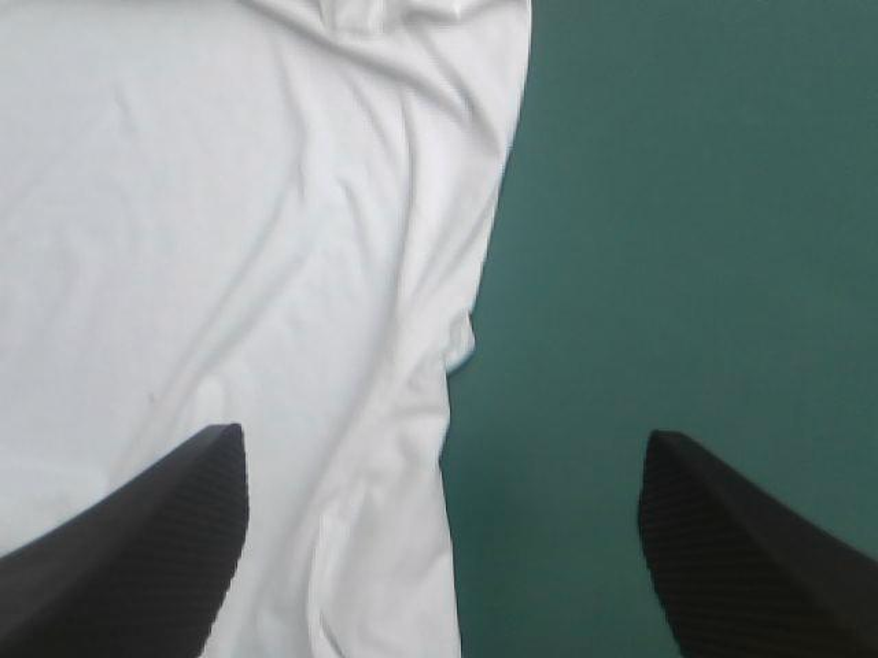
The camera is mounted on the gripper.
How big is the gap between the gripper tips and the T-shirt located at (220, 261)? Distance is 0.323 m.
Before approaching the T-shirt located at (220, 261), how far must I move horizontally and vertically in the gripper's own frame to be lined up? Shift 0.134 m to the left and 0.052 m down.
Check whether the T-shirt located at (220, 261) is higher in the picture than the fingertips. Yes.
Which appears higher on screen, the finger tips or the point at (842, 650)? The finger tips are higher in the image.
